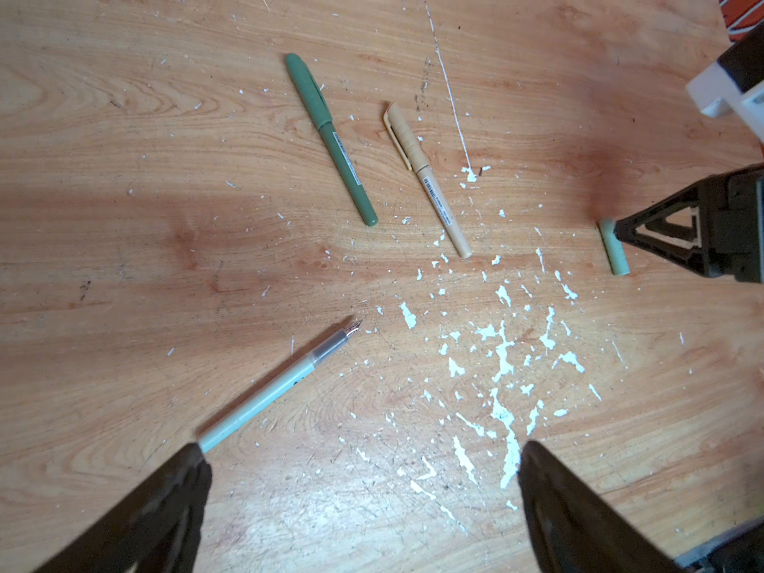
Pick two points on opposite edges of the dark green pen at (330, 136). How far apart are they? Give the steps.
Actual size ≈ 14.1 cm
Endpoints: (291, 53), (373, 225)
Size in pixels = √((373 - 291)² + (225 - 53)²) = 191 px
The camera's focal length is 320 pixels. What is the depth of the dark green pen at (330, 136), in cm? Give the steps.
Distance from the camera = focal length × actual size / size in pixels = 320 × 14.1 / 191 = 23.6 cm
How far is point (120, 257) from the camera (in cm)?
20.1
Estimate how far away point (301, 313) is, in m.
0.230
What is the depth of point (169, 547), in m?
0.081
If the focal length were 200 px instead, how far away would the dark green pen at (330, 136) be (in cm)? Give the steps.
Distance from the camera = focal length × actual size / size in pixels = 200 × 14.1 / 191 = 14.8 cm
